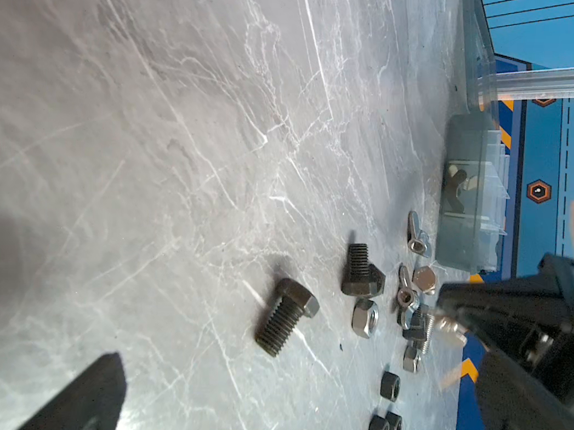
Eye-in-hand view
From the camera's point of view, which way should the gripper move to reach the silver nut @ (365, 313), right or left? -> right
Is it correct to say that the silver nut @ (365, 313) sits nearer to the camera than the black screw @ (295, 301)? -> no
